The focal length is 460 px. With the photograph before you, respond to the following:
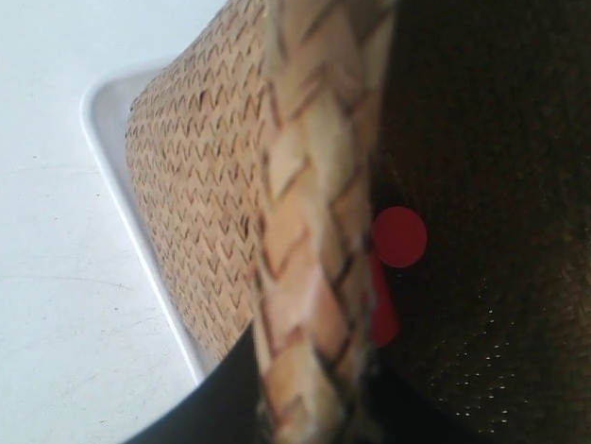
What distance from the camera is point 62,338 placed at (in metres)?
0.276

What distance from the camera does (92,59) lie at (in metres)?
0.310

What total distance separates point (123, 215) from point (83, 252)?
0.032 meters

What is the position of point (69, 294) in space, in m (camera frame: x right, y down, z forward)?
(-0.135, 0.043, 0.282)

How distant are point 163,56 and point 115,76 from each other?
1.50 inches

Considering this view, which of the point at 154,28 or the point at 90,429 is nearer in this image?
the point at 90,429

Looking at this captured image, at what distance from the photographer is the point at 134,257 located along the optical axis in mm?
299

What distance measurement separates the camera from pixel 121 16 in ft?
1.062

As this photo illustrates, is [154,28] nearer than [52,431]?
No

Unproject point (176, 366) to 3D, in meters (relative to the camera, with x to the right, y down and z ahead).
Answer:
(-0.075, 0.090, 0.298)

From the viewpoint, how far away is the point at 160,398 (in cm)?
29.2

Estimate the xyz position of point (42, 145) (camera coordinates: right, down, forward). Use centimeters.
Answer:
(-15.7, -4.8, 28.9)

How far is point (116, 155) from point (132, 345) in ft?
0.395

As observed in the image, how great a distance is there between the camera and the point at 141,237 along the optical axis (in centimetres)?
30.1

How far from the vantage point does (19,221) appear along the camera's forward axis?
277 millimetres

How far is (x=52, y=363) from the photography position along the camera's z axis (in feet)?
0.893

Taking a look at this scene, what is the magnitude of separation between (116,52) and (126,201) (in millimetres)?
105

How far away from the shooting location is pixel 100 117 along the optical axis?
11.93 inches

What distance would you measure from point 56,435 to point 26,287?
8.4cm
